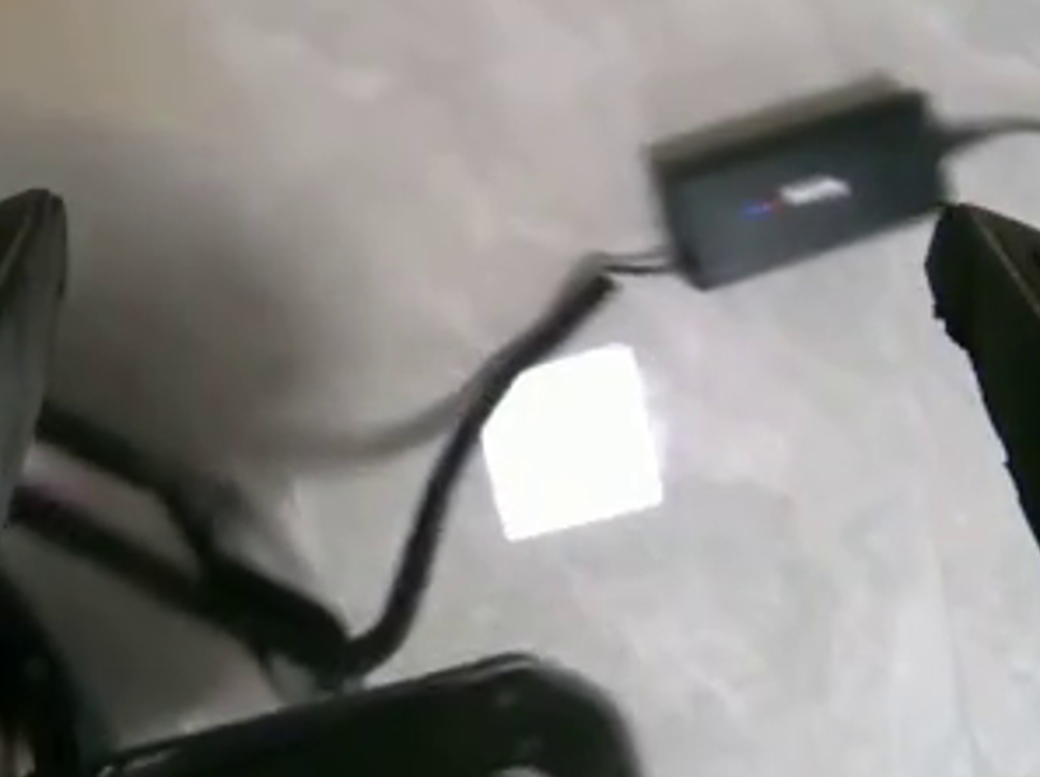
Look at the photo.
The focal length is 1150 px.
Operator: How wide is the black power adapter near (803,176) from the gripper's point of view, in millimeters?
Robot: roughly 118 millimeters
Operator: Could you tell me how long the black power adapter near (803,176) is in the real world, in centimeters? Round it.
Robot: roughly 23 centimeters
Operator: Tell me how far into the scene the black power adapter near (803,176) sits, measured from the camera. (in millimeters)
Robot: roughly 887 millimeters
